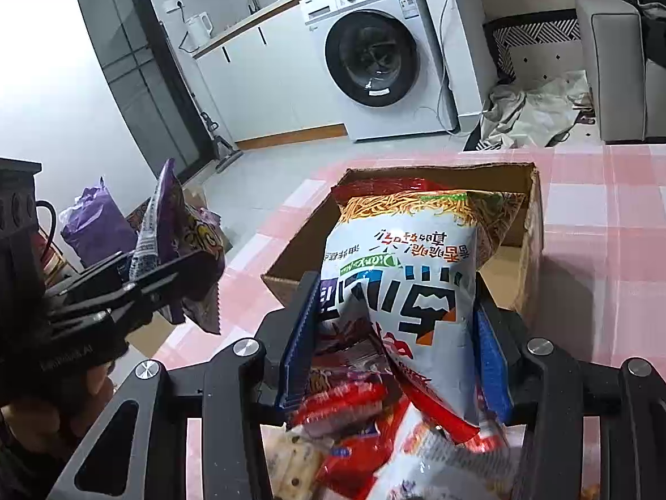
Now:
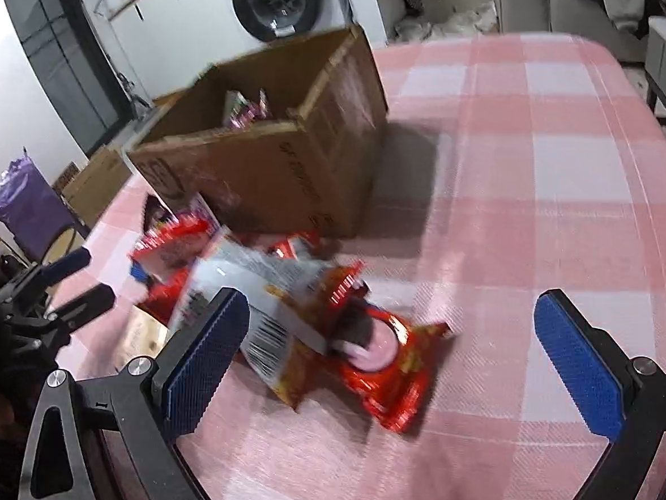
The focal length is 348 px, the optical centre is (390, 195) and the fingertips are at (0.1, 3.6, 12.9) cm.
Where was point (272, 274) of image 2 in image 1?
[488, 471]
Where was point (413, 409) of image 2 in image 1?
out of view
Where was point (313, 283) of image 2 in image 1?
[518, 469]
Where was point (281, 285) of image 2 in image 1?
[498, 481]
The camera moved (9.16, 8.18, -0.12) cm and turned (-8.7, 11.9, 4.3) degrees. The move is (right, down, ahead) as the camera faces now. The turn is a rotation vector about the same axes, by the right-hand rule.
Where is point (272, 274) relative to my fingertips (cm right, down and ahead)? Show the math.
Match in image 1: (488, 471)
Lens distortion: too large to triangulate
Depth ≈ 17.4 cm
Right of the camera ≈ -6.3 cm
Down from the camera ≈ 4.2 cm
From the fingertips = (right, down, depth) - fingertips = (-6.3, 4.2, 17.4) - (0.1, 3.6, 12.9) = (-6.4, 0.6, 4.5) cm
Between the fingers? no
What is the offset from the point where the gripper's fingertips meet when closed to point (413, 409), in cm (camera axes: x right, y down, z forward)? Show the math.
Match in image 1: out of view, so can't triangulate
Depth ≈ 16.3 cm
Right of the camera ≈ 1.2 cm
Down from the camera ≈ 11.6 cm
From the fingertips = (right, down, depth) - fingertips = (1.2, 11.6, 16.3) - (0.1, 3.6, 12.9) = (1.1, 8.0, 3.4) cm
Between the fingers? no
